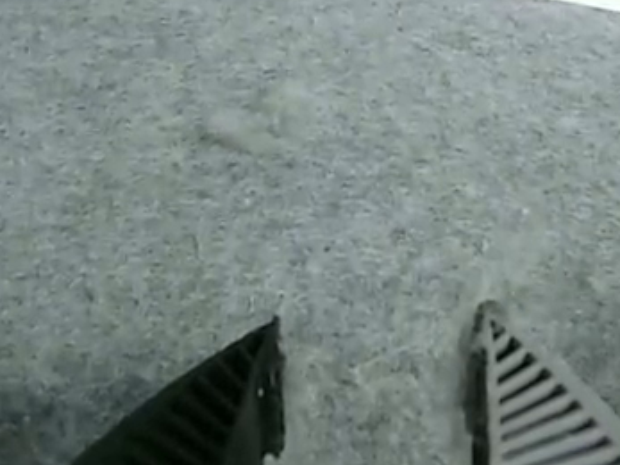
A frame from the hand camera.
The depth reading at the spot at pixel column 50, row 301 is 240 mm.
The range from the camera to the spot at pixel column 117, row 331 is 235 mm.
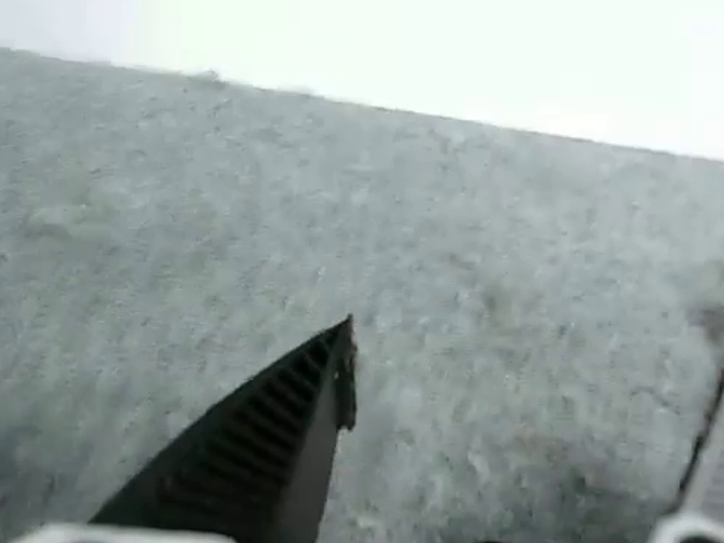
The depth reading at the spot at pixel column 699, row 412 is 280 mm.
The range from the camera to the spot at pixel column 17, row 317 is 250 mm.
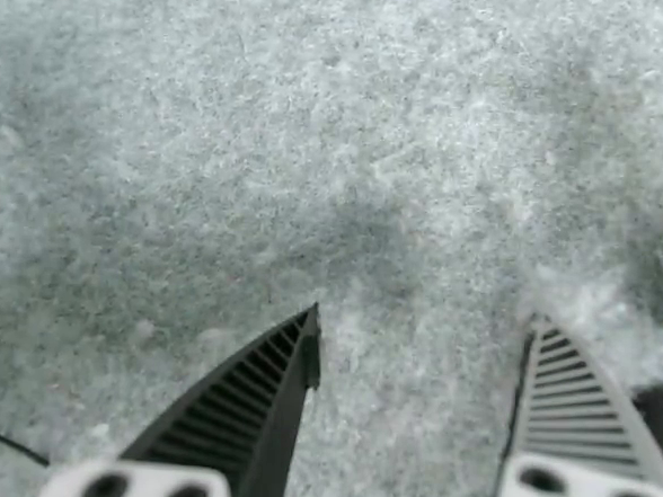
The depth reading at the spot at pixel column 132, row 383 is 159 mm.
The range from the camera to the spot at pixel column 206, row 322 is 165 mm.
